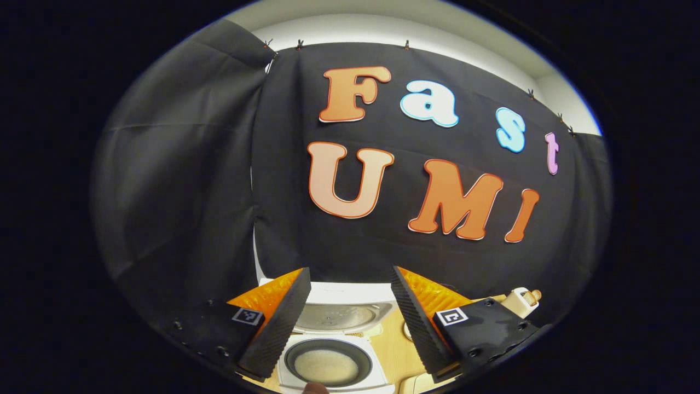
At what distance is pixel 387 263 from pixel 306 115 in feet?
2.31

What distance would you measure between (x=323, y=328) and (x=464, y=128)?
2.582ft

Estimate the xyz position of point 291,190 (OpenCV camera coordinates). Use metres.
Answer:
(-0.235, -0.032, 0.682)

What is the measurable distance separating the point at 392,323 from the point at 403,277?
1.622ft

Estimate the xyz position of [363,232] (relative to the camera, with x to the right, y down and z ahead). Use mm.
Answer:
(50, 149, 626)

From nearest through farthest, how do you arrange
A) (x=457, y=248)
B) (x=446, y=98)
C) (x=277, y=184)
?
(x=446, y=98) → (x=457, y=248) → (x=277, y=184)

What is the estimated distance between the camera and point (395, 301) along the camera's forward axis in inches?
8.16

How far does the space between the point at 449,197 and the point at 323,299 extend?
0.53 meters

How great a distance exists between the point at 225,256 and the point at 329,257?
17.97 inches

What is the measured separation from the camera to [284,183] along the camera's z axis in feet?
2.20

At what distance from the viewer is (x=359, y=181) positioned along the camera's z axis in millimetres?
591

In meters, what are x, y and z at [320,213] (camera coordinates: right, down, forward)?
(-0.110, 0.072, 0.652)

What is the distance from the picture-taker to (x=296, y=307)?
0.10 m

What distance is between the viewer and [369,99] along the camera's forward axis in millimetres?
506

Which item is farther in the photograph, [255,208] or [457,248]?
[255,208]

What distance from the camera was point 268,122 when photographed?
57.8cm

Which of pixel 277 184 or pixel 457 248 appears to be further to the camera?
pixel 277 184

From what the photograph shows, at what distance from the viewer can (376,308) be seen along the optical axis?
0.23 m

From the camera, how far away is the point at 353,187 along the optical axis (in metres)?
0.60

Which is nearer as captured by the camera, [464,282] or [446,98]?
[446,98]

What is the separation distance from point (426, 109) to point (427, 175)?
26.1 cm

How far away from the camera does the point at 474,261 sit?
54.9 cm

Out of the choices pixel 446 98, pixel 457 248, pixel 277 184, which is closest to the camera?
pixel 446 98
